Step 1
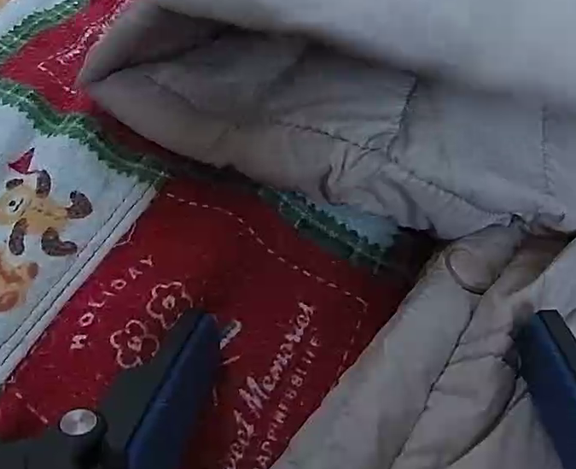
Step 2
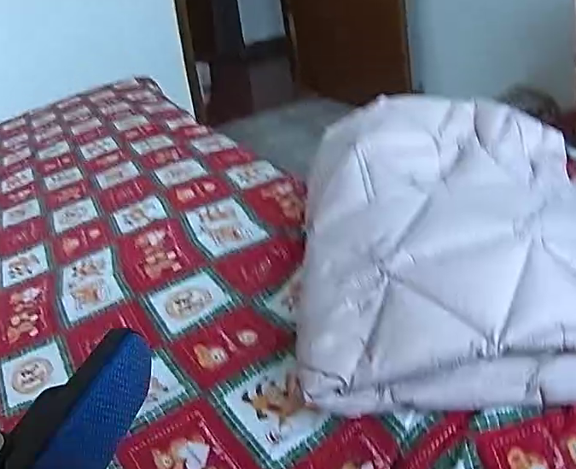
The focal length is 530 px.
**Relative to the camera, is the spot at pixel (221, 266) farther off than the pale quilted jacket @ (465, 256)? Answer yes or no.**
Yes.

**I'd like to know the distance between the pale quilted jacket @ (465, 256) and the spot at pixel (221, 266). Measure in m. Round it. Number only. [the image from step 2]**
0.31

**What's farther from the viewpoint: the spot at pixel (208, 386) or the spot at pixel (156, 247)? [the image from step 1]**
spot at pixel (156, 247)

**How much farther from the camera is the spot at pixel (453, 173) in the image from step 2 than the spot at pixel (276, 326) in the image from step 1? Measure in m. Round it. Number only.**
0.34

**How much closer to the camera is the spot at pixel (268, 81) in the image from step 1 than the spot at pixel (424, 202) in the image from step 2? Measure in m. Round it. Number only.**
0.31

